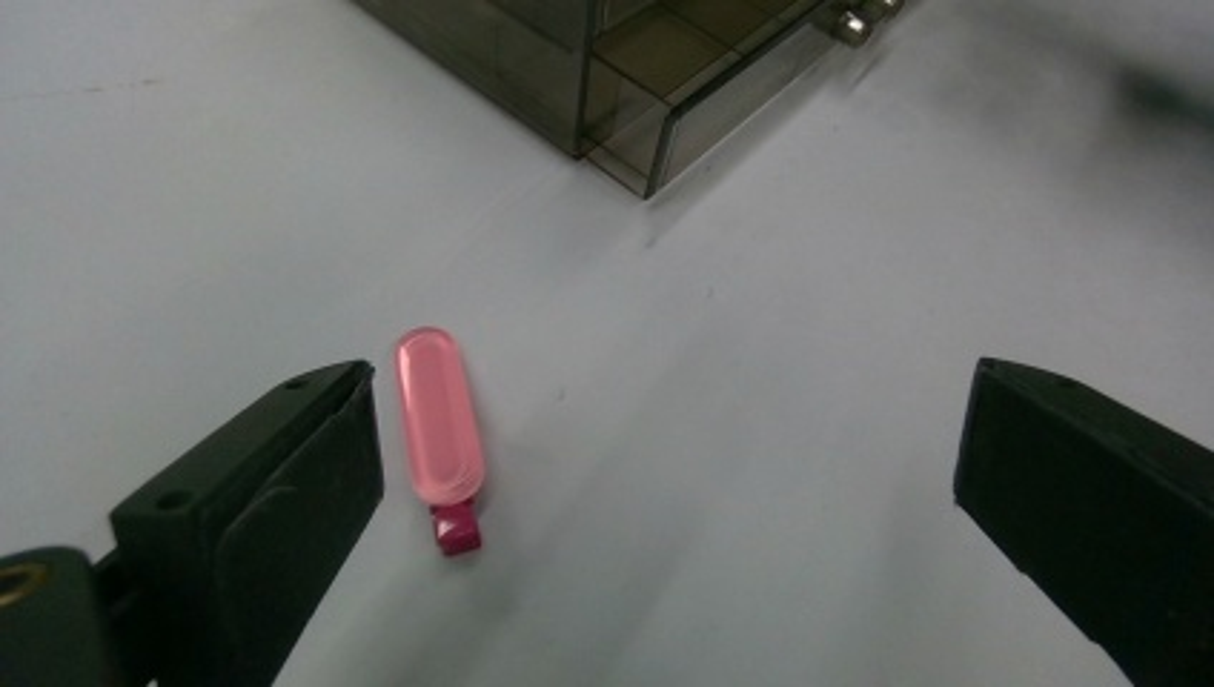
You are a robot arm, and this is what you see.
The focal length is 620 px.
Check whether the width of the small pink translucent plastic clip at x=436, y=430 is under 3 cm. Yes.
